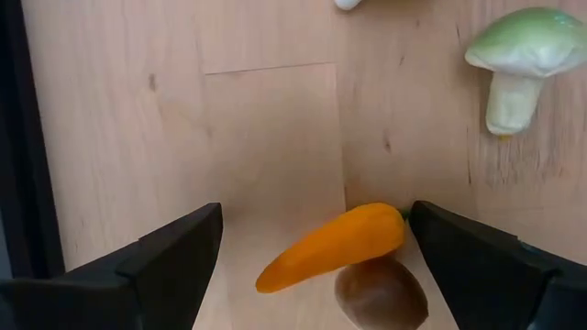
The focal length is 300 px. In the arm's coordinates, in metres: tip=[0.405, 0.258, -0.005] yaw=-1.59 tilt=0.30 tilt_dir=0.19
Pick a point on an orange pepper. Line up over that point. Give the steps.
Orange pepper: pixel (335, 242)
Where the gripper would land: (323, 219)
Offset right in the image ≈ 0.003 m
Offset up in the image ≈ -0.002 m
Image right, in the arm's axes = (cos(yaw), sin(yaw)) = (cos(-1.59), sin(-1.59)) = (-0.019, -1.000)
Image up, in the arm's axes = (-sin(yaw), cos(yaw)) = (1.000, -0.019)
Move = offset right * image right + offset up * image up = 0.003 * (-0.019, -1.000) + (-0.002) * (1.000, -0.019) = (-0.002, -0.003) m
New position = tip + move = (0.405, 0.258) + (-0.002, -0.003) = (0.403, 0.255) m
Distance to move = sqrt((-0.002)^2 + (-0.003)^2) = 0.004 m
Lined up to begin with (within 0.02 m)? 0.004 < 0.02, so yes
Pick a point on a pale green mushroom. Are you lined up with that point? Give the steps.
Pale green mushroom: pixel (515, 64)
Where the gripper would land: (323, 219)
Offset right in the image ≈ 0.052 m
Offset up in the image ≈ 0.049 m
Image right, in the arm's axes = (cos(yaw), sin(yaw)) = (cos(-1.59), sin(-1.59)) = (-0.019, -1.000)
Image up, in the arm's axes = (-sin(yaw), cos(yaw)) = (1.000, -0.019)
Move = offset right * image right + offset up * image up = 0.052 * (-0.019, -1.000) + 0.049 * (1.000, -0.019) = (0.048, -0.053) m
New position = tip + move = (0.405, 0.258) + (0.048, -0.053) = (0.453, 0.205) m
Distance to move = sqrt(0.048^2 + (-0.053)^2) = 0.072 m
Lined up (within 0.02 m)? 0.072 >= 0.02, so no
